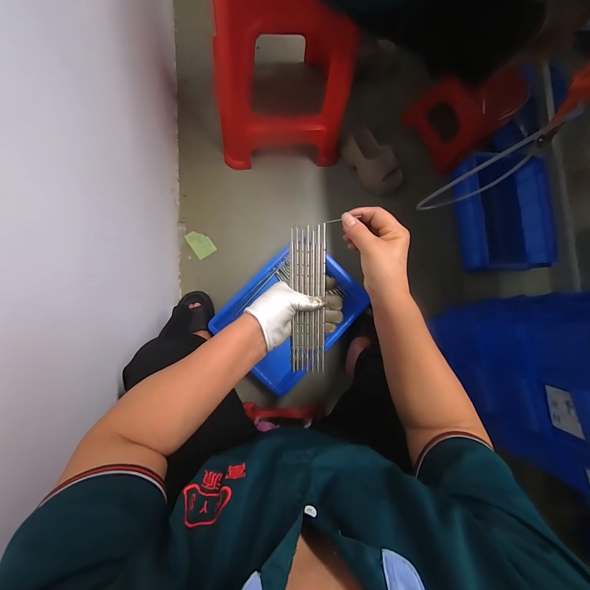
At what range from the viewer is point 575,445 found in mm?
433

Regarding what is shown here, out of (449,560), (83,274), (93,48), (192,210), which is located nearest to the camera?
(449,560)

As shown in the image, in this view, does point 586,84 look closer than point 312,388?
Yes

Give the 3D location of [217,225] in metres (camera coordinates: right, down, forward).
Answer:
(-0.259, -0.232, 0.848)

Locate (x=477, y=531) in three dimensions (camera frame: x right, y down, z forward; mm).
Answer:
(134, 174, 186)

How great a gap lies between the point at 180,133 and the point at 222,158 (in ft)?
0.517

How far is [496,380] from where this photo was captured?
555 mm

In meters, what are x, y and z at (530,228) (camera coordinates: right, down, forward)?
(0.898, -0.255, 0.968)

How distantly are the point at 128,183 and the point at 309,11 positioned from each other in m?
0.486

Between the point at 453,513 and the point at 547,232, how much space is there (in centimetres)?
112.4

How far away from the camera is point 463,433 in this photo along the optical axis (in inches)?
12.00

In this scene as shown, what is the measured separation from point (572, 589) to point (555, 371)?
0.382 meters

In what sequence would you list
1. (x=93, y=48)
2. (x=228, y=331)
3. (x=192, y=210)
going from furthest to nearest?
1. (x=192, y=210)
2. (x=93, y=48)
3. (x=228, y=331)

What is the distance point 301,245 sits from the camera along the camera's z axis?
0.354 metres

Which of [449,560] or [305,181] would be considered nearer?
[449,560]

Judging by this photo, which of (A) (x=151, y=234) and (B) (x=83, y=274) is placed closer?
(B) (x=83, y=274)

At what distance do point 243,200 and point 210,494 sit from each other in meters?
0.833

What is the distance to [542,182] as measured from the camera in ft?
3.050

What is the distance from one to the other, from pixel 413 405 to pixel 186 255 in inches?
29.50

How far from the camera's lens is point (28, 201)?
315 mm

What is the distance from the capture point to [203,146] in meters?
0.840

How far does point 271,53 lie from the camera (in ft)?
2.966

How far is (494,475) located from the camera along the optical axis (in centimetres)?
25.0
